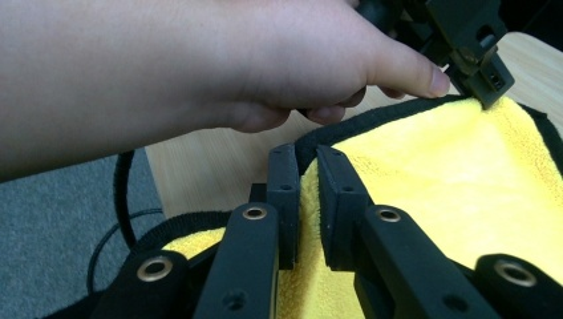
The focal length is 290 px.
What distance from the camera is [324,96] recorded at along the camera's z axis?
0.136 m

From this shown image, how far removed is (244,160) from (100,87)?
151mm

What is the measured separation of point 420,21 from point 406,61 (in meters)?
0.028

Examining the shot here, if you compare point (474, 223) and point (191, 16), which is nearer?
point (191, 16)

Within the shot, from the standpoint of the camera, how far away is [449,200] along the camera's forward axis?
0.207 meters

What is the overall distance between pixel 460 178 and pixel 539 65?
32.8cm

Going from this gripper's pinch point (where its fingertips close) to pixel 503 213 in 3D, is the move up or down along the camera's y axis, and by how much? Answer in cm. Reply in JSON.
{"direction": "down", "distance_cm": 3.0}

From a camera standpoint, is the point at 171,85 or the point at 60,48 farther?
the point at 171,85

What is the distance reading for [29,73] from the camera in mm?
83

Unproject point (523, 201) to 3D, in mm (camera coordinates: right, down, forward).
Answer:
(181, 30, 212)

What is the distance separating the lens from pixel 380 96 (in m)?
0.307

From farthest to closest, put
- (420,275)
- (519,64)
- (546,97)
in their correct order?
1. (519,64)
2. (546,97)
3. (420,275)

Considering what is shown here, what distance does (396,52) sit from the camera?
0.143 metres

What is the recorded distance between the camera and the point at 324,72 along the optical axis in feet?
0.417

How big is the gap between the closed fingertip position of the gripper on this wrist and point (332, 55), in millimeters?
57

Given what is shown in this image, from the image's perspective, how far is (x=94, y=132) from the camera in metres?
0.103

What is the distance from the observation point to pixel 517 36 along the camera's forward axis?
18.02 inches

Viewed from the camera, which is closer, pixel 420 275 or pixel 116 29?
pixel 420 275

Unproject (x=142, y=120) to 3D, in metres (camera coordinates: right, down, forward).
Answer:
(-0.053, -0.015, 0.111)

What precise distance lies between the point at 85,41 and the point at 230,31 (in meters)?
0.048

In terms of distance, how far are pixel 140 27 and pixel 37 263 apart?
3.129ft

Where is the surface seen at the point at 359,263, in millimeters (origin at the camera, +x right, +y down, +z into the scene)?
(21, 28, 77)

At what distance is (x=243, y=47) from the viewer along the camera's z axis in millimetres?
112

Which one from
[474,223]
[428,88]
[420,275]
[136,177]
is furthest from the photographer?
[136,177]

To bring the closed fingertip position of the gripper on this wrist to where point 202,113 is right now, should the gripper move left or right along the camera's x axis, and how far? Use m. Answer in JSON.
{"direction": "left", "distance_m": 0.043}

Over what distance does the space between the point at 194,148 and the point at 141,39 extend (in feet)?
0.508

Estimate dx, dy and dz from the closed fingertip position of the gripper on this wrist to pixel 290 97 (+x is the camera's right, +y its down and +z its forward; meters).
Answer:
(-0.005, -0.037, 0.021)
